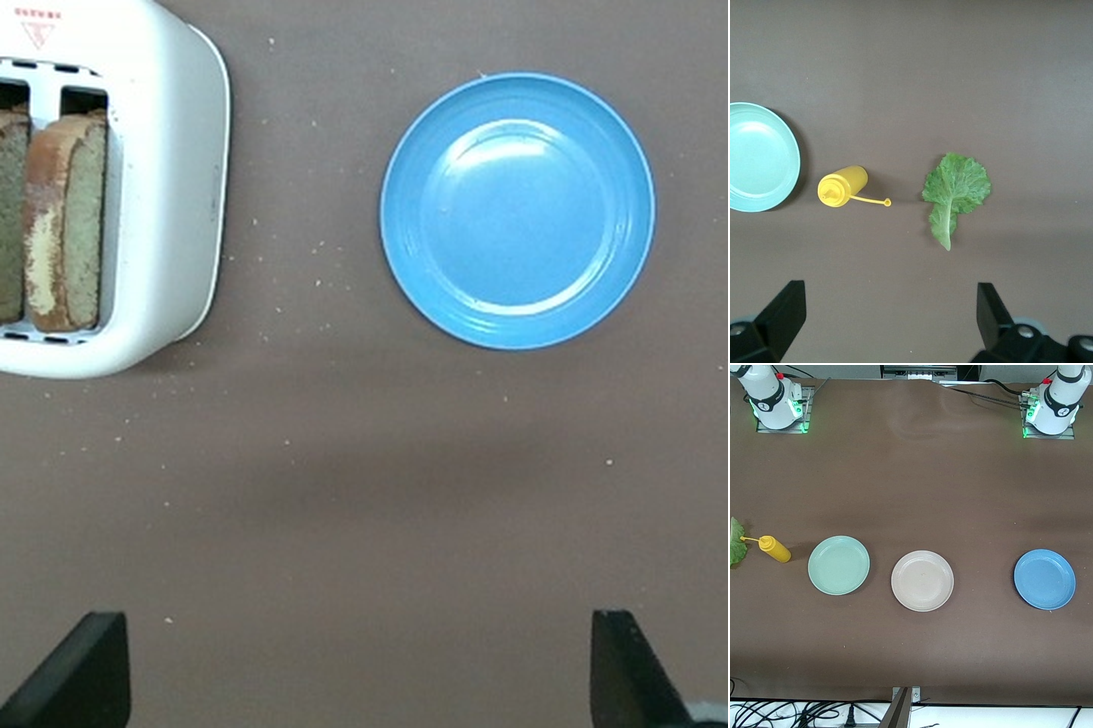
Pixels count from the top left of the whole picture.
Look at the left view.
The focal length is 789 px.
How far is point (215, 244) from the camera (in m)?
0.563
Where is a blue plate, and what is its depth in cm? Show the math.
Position in the image: (518, 212)
Opposite edges: (518, 73), (518, 349)
Size in the image = 349 - 73 = 276 px
Real size ≈ 19.8 cm
Depth = focal length * real size / size in the image = 789 * 19.8 / 276 = 56.6 cm
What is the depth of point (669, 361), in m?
0.615
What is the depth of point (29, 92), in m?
0.453
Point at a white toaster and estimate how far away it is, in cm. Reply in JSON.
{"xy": [173, 192], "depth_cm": 44.1}
